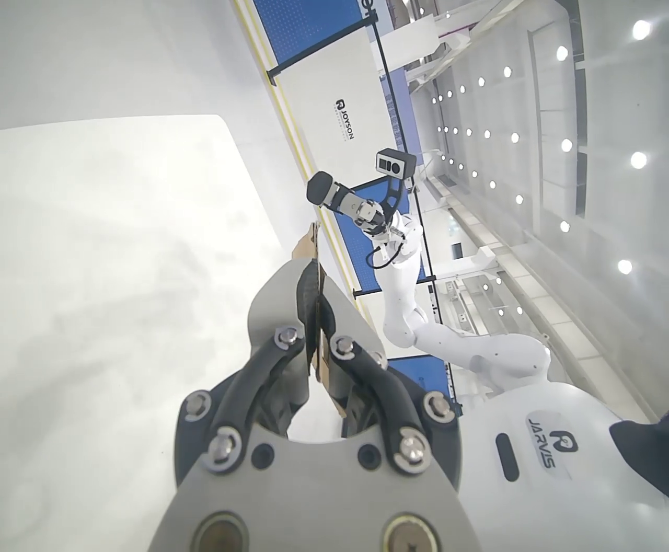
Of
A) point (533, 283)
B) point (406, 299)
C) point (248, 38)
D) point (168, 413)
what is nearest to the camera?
point (168, 413)

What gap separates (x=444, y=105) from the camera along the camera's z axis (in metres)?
5.95

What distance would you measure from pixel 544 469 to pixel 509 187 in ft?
21.51

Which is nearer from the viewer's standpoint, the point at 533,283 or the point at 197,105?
the point at 197,105

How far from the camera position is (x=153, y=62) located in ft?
3.92

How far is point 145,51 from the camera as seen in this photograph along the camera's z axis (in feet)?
3.78

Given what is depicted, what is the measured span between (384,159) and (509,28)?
6214mm

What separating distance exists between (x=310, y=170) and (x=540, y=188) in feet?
14.54

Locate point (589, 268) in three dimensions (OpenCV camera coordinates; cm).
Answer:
(443.6, -20.3, 381.8)

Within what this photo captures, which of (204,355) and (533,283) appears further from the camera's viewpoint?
(533,283)

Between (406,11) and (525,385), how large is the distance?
5.90 meters

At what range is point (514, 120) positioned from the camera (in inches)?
176.54

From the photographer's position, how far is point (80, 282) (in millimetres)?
279

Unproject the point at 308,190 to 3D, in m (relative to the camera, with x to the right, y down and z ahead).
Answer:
(-0.021, -0.166, 0.457)

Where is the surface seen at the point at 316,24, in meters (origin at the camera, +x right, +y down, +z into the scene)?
(-0.026, -2.504, 2.299)

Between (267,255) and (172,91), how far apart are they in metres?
1.30

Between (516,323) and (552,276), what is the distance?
45.49 inches

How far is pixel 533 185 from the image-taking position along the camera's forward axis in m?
4.52

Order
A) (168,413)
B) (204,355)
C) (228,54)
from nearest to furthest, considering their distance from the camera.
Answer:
1. (168,413)
2. (204,355)
3. (228,54)

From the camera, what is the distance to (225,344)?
0.48 metres

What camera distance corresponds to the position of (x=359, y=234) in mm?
3387

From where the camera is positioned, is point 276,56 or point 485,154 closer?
point 276,56

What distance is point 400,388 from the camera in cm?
7.3
